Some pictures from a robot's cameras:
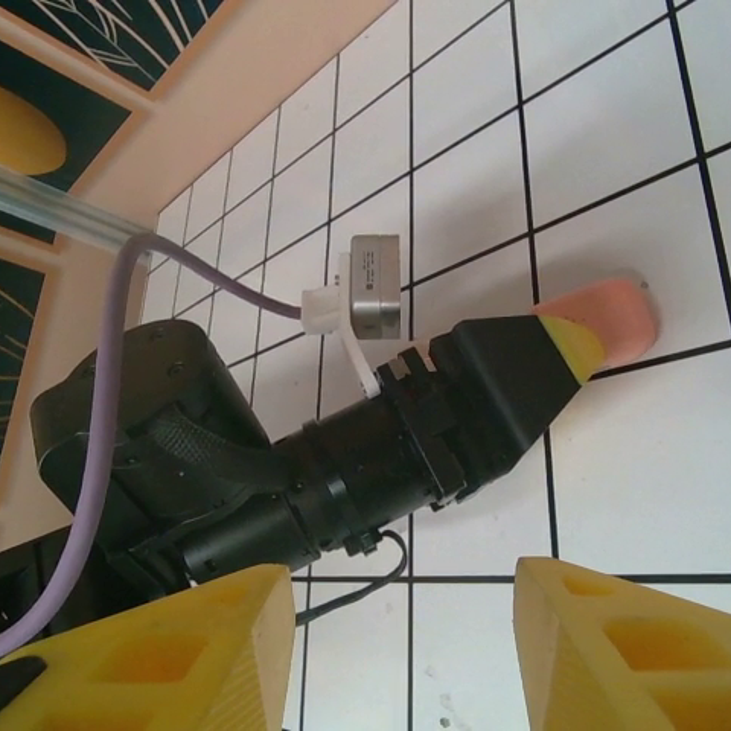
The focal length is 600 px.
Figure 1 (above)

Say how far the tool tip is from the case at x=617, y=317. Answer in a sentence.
The Euclidean distance from the gripper fingertips to the case at x=617, y=317 is 9.0 inches.

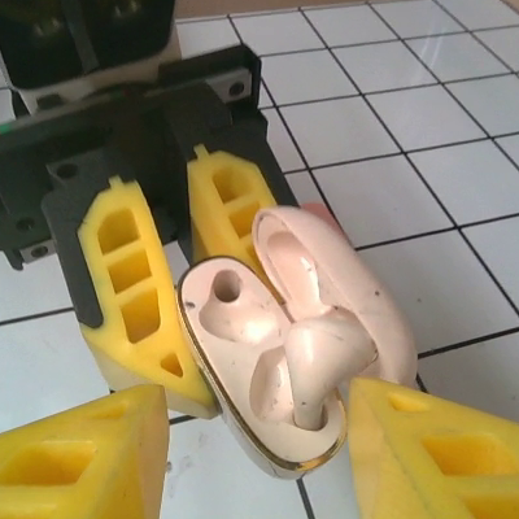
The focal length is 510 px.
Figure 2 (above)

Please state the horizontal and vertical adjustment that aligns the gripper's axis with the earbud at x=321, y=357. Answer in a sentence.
To face the earbud at x=321, y=357 head-on, the hand should translate 0.5 inches right and 0.2 inches up.

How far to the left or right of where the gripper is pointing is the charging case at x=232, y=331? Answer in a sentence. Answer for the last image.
To line the gripper up with the charging case at x=232, y=331, it needs to move 0.2 inches left.

